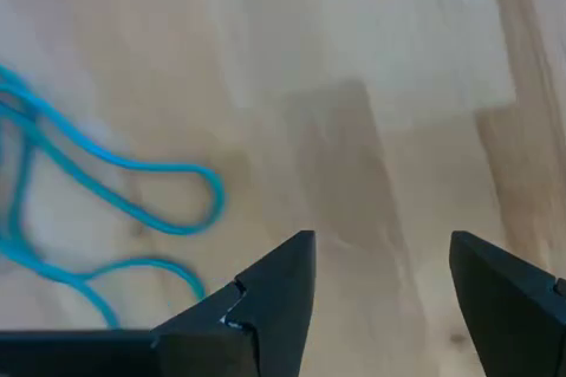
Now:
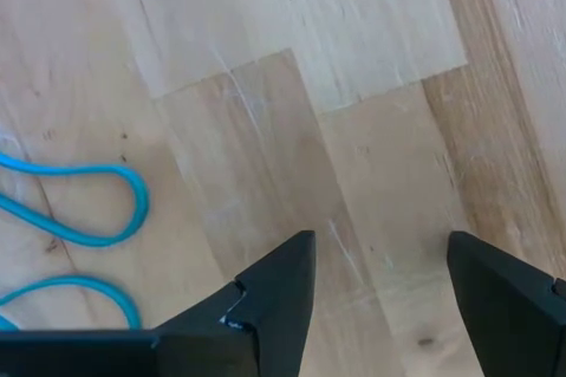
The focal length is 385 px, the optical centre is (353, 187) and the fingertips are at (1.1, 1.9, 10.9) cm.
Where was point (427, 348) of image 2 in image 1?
[458, 344]
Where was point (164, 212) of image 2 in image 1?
[237, 208]
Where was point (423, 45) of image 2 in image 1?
[479, 82]
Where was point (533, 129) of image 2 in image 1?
out of view
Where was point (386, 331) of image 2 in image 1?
[423, 326]
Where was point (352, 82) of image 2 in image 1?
[414, 109]
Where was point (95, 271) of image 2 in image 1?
[172, 255]
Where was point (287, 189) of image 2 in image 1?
[346, 194]
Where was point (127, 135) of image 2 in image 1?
[211, 141]
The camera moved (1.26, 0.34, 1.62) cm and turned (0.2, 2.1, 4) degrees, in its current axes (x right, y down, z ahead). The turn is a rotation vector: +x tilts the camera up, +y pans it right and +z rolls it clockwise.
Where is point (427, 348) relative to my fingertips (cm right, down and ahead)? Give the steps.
Same point in image 1: (458, 344)
Lens distortion: small
Corrected for the turn = (458, 344) rotated by (-0.2, -2.1, -4) degrees = (454, 337)
Shift in x = 454 − 427 = 27 px
Pixels from centre = 454 − 353 = 101 px
Depth = (focal length × move right − pixels from centre × move ahead) ÷ shift = (385 × 1.26 − 101 × 1.62) ÷ 27 = (485.1 − 163.62) ÷ 27 = 321.48 ÷ 27 = 11.9 cm
Right of the camera = (x − centre x) × depth ÷ focal length = (427 − 353) × 11.9 ÷ 385 = 2.3 cm
Down from the camera = (y − centre y) × depth ÷ focal length = (348 − 187) × 11.9 ÷ 385 = 5.0 cm
From the fingertips = (right, down, depth) − fingertips = (2.3, 5.0, 11.9) − (1.1, 1.9, 10.9) = (1.2, 3.1, 1.0) cm
Between the fingers? no
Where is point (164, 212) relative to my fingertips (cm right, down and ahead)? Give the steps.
Same point in image 1: (237, 208)
Lens distortion: small
Corrected for the turn = (237, 208) rotated by (-0.2, -2.1, -4) degrees = (223, 218)
Shift in x = 223 − 164 = 59 px
Pixels from centre = 223 − 353 = -130 px
Depth = (focal length × move right − pixels from centre × move ahead) ÷ shift = (385 × 1.26 − (-130) × 1.62) ÷ 59 = (485.1 − (-210.6)) ÷ 59 = 695.7 ÷ 59 = 11.8 cm
Right of the camera = (x − centre x) × depth ÷ focal length = (164 − 353) × 11.8 ÷ 385 = -5.8 cm
Down from the camera = (y − centre y) × depth ÷ focal length = (212 − 187) × 11.8 ÷ 385 = 0.8 cm
From the fingertips = (right, down, depth) − fingertips = (-5.8, 0.8, 11.8) − (1.1, 1.9, 10.9) = (-6.9, -1.1, 0.9) cm
Between the fingers? no
